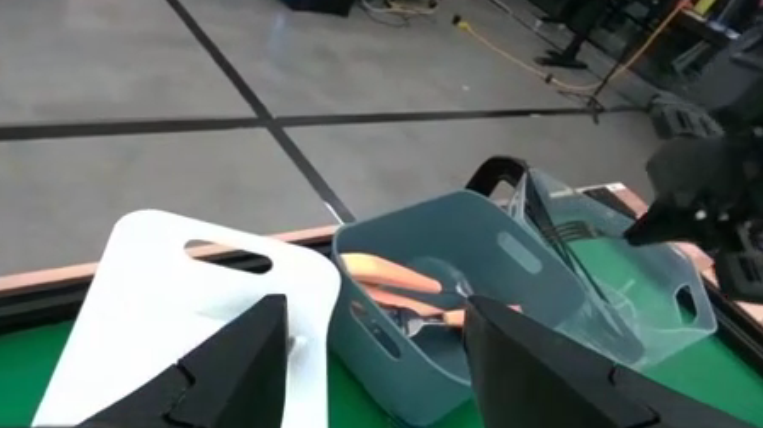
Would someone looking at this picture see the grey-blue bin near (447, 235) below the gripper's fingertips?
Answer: no
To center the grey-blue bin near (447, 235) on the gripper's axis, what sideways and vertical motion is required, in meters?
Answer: right: 0.097 and down: 0.123
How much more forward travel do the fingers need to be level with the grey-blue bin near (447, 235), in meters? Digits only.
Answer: 0.368
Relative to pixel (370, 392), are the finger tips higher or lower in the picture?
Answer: higher
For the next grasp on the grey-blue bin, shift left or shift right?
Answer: right
